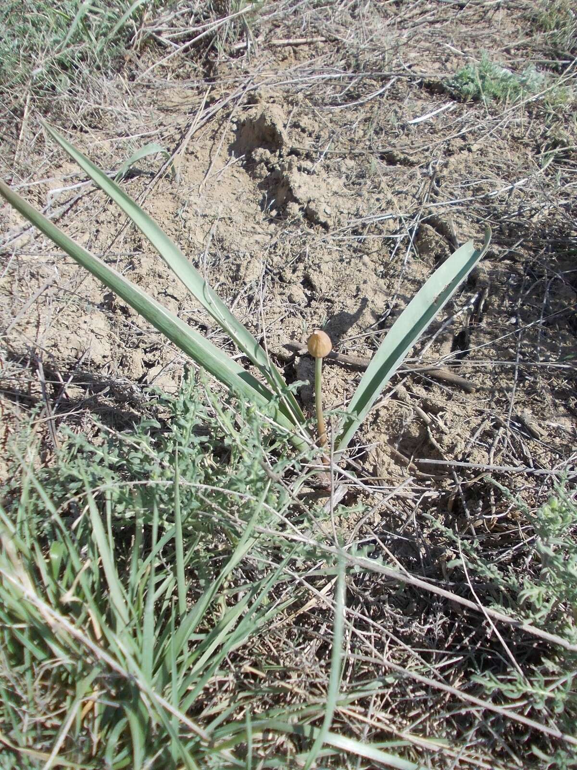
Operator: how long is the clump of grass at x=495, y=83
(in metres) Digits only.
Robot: 0.104
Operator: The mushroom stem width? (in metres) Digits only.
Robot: 0.005
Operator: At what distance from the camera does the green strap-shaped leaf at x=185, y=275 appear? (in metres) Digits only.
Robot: 0.496
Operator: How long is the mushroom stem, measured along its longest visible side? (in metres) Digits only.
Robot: 0.065
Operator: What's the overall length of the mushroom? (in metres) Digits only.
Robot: 0.081
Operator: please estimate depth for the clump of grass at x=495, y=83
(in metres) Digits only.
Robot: 0.707
